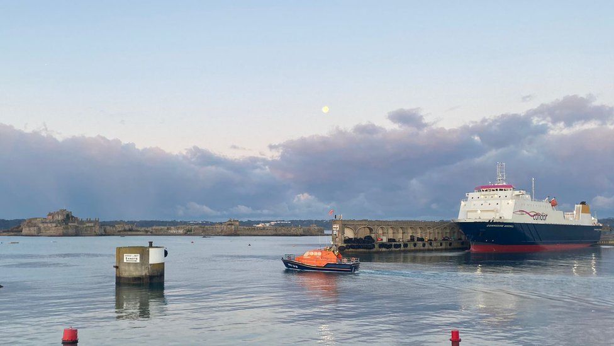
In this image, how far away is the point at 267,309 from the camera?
4694 centimetres

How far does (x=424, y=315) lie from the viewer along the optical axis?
144 feet

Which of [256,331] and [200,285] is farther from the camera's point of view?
[200,285]

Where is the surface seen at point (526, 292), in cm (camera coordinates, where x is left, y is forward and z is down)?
(-2304, 5806, 1249)

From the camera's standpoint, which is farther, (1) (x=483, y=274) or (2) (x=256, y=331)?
(1) (x=483, y=274)

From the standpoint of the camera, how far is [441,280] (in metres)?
69.3

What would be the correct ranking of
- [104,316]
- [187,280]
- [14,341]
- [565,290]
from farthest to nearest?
[187,280]
[565,290]
[104,316]
[14,341]

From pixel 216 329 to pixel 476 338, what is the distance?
17.3m

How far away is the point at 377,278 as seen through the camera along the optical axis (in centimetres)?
7169

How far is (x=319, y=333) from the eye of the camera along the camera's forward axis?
121 feet

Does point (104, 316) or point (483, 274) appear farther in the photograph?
point (483, 274)

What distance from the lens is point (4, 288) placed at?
6350cm

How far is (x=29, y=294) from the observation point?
57219 millimetres

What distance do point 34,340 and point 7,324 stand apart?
6981 mm

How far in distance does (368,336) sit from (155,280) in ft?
109

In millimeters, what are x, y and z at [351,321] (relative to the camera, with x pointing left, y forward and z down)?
(-3346, 41688, 11154)

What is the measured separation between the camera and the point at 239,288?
204 ft

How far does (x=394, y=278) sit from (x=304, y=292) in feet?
55.9

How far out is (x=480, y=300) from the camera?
5219cm

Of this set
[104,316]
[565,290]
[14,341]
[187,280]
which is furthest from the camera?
[187,280]

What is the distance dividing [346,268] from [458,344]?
4767 centimetres

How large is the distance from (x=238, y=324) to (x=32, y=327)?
47.2 feet

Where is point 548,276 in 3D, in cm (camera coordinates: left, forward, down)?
(-3218, 7350, 1381)
